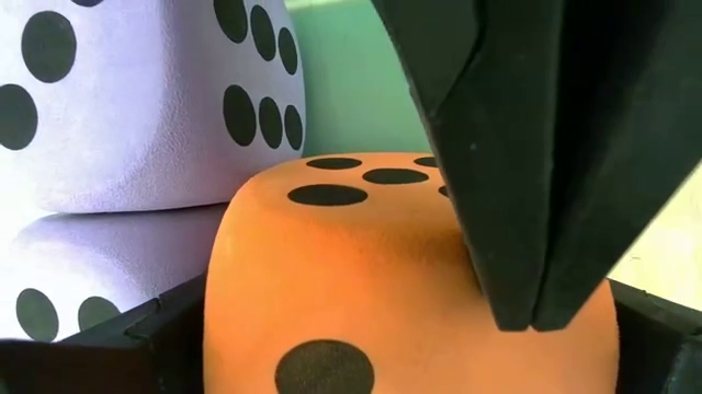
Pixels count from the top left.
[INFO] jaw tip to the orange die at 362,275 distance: 4.8 centimeters.
